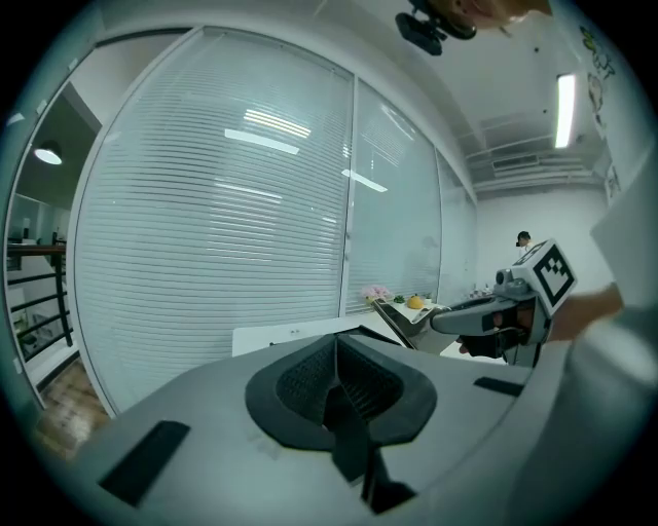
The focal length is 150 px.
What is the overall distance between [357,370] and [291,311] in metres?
0.524

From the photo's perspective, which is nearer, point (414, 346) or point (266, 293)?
point (414, 346)

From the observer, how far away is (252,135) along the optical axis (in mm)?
452

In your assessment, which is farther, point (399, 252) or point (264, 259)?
point (399, 252)

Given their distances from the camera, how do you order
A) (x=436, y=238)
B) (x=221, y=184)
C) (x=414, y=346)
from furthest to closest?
(x=436, y=238) > (x=221, y=184) > (x=414, y=346)

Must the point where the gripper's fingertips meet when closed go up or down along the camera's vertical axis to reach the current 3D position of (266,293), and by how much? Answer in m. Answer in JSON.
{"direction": "down", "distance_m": 0.058}

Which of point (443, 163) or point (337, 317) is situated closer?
point (337, 317)

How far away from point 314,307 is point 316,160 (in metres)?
0.617

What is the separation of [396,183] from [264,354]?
3.421 ft

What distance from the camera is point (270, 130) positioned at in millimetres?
485

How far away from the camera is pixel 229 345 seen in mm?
442

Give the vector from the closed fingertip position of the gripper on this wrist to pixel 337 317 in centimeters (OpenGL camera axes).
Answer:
(2.5, -19.3, -53.9)

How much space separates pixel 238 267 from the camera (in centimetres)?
46.4

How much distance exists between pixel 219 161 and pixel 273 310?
0.560 m

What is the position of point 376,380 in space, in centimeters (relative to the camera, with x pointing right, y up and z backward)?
(2.4, -6.1, -6.5)

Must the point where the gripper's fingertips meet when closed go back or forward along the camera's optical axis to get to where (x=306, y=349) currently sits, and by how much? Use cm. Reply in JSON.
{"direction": "back", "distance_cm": 2.8}

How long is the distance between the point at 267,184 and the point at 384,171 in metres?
0.658

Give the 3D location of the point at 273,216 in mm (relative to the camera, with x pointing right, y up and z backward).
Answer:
(-198, 161, -520)

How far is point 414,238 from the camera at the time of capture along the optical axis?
0.954 meters

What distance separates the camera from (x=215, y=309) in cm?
42.6

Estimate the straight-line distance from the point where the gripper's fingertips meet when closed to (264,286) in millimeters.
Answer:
465

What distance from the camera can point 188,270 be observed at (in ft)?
1.256

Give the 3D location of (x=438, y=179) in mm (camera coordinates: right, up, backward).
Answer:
(1028, 782, -1193)

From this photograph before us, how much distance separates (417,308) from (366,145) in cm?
97.2

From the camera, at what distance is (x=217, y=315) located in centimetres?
42.9

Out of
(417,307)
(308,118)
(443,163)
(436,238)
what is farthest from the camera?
(443,163)

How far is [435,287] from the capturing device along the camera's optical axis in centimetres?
115.2
